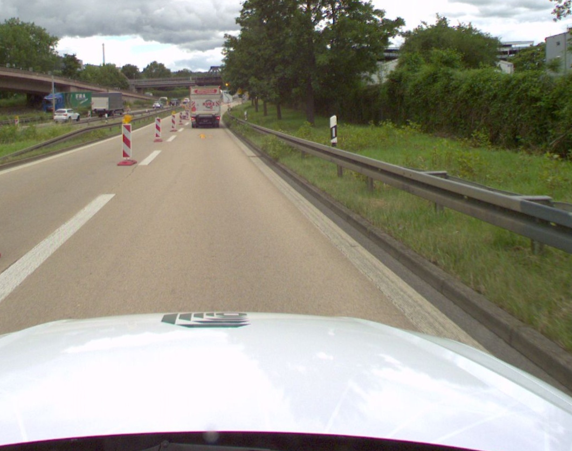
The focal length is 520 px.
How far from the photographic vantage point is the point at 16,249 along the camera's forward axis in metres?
5.81

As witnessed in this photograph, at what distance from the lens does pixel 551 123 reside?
586 inches

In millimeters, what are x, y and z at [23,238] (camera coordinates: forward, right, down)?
(6381, -3341, 200)

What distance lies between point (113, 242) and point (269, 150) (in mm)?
10193

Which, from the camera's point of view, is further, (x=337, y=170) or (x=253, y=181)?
(x=253, y=181)

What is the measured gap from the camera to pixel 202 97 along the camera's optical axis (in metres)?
41.4

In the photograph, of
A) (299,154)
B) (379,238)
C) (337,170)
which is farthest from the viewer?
(299,154)

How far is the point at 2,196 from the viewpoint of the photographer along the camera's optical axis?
9.51 m

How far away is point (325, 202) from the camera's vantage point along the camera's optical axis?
30.0ft

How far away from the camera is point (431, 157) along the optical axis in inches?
452

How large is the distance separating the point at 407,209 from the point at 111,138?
25.5 meters

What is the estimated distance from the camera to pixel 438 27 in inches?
1512

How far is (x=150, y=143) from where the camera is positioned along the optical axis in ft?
81.5

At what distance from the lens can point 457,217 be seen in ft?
22.3

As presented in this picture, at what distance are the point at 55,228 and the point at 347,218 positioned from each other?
4109mm

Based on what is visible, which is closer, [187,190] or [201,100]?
[187,190]

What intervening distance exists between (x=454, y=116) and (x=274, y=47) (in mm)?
12538

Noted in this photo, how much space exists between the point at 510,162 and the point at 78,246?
8157 mm

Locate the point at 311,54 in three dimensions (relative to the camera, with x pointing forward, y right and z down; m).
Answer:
(30.11, 1.50, -9.83)

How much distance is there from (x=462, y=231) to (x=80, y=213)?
17.8 ft

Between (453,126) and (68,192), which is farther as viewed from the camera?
(453,126)

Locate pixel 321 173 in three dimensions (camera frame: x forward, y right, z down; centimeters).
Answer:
(1141, 69, -111)

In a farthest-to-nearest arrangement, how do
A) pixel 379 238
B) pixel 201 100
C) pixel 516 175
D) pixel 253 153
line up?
pixel 201 100
pixel 253 153
pixel 516 175
pixel 379 238
